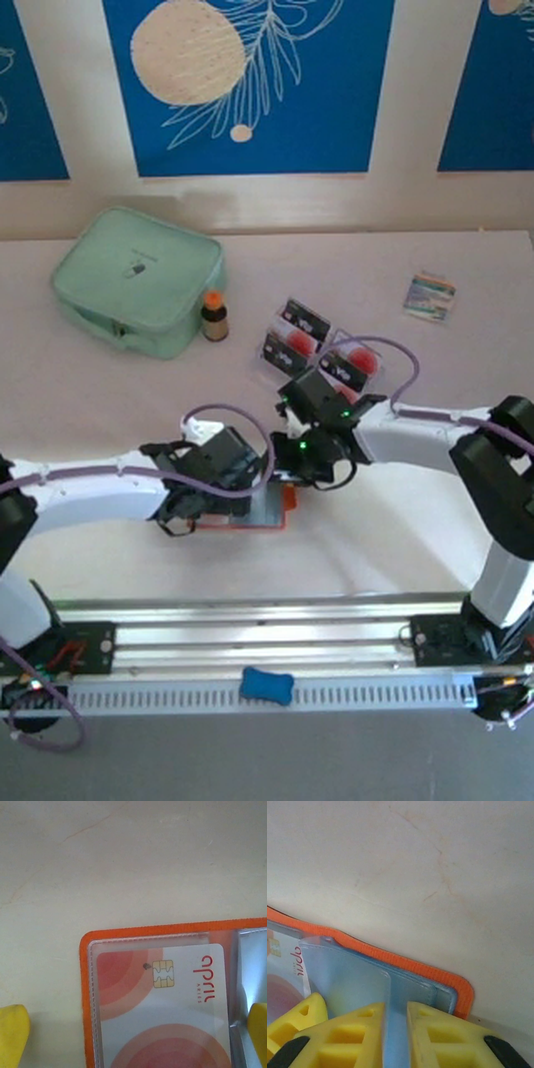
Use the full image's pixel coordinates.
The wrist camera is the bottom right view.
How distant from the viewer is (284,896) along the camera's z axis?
12.6 centimetres

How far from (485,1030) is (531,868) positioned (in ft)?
0.165

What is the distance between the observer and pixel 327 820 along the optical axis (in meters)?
0.094

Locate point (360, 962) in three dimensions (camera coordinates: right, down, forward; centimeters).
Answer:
(-1.9, 1.3, 10.1)

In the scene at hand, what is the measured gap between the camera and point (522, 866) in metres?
0.064

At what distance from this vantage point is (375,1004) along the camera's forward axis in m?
0.086

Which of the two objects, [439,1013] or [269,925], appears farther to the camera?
[269,925]

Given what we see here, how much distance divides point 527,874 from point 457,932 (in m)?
0.028

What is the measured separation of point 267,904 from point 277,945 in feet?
0.101

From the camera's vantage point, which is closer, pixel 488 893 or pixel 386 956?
pixel 488 893

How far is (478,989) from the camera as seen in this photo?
8.3 centimetres

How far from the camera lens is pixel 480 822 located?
0.065m

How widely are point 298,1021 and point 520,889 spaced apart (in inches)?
4.20

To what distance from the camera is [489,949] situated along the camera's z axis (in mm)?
76

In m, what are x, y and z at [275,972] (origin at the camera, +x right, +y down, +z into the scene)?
(-0.082, 0.025, 0.140)

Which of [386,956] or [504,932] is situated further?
[386,956]

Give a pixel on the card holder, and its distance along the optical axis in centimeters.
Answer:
(384,954), 9.8 centimeters

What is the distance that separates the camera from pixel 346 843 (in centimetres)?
9.2
